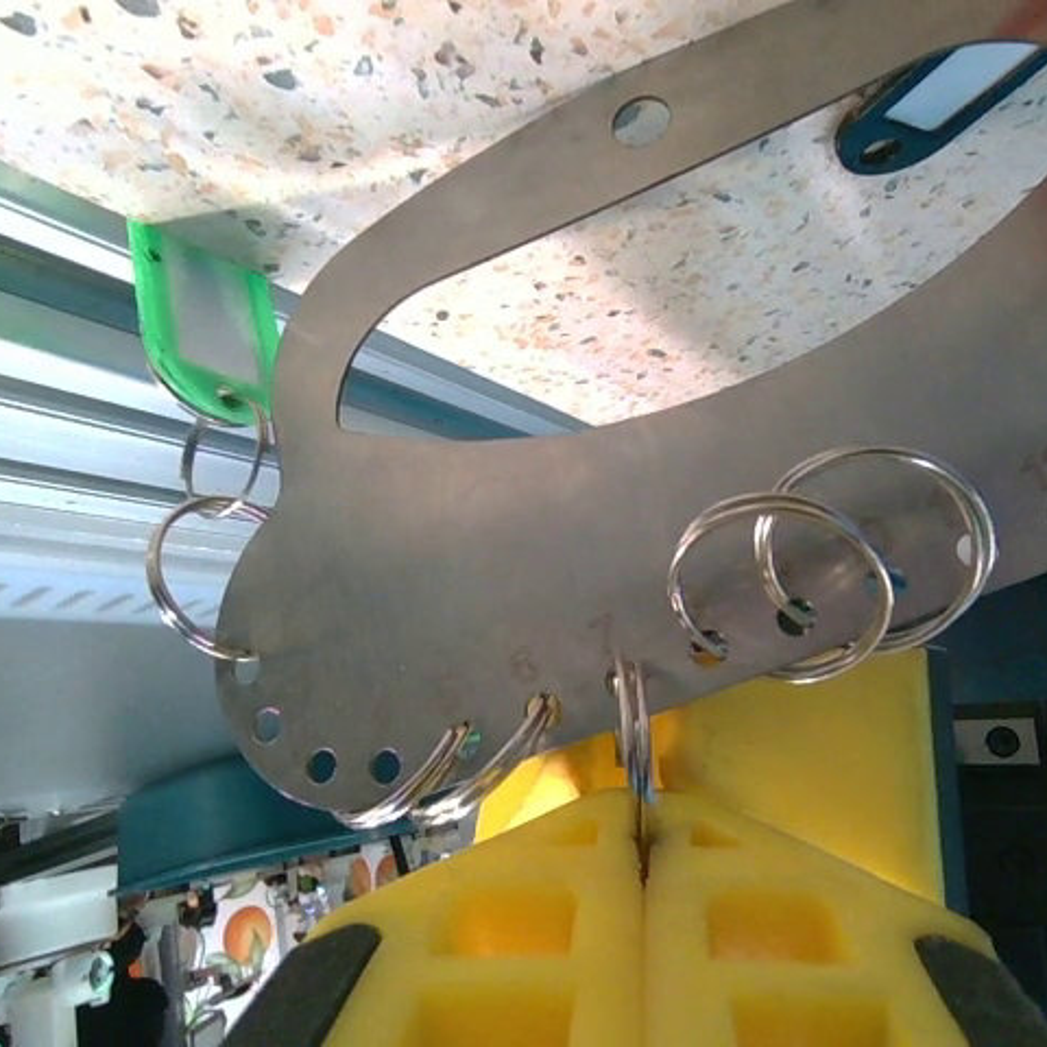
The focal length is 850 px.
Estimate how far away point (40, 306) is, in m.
0.14
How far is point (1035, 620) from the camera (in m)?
0.69
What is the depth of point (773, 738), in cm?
9.9
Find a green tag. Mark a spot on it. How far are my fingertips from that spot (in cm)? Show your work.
Where the fingertips would meet: at (644, 834), depth ≈ 9.3 cm
Green tag: at (208, 321), depth ≈ 13.1 cm
Forward = object depth - fingertip depth = 13.1 - 9.3 = 3.8 cm
Right of the fingertips ≈ -6.7 cm
Down from the fingertips ≈ -6.5 cm
Straight-line distance = √(forward² + right² + down²) = √(3.8² + (-6.7)² + (-6.5)²) = 10.1 cm
